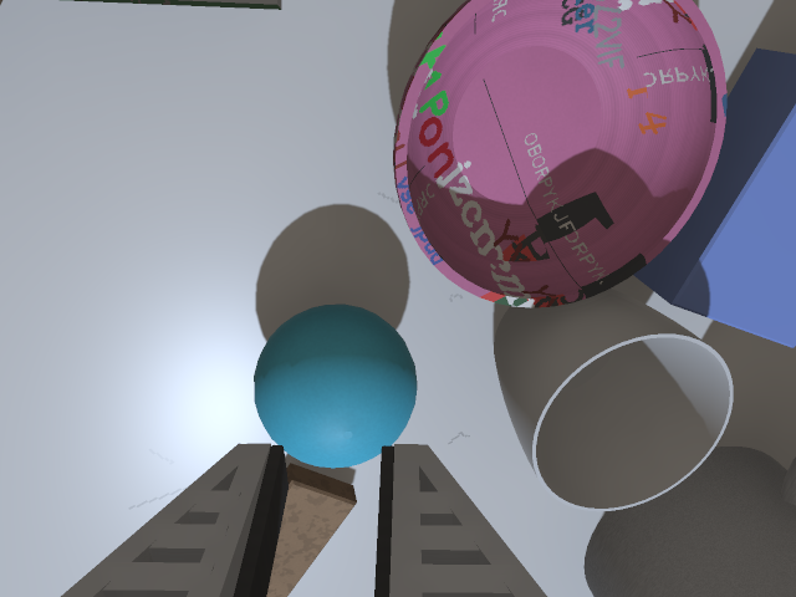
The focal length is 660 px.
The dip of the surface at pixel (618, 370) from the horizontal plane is 77°.
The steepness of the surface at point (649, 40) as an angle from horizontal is 51°.
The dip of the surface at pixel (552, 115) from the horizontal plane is 0°.
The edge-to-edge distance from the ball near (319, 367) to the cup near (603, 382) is 0.026 meters.
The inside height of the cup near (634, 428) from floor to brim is 0.045 meters.
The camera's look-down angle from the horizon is 61°.
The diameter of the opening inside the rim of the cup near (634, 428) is 0.053 meters.
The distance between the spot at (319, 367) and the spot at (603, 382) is 0.104 meters.
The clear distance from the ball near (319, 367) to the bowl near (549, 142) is 0.020 meters.
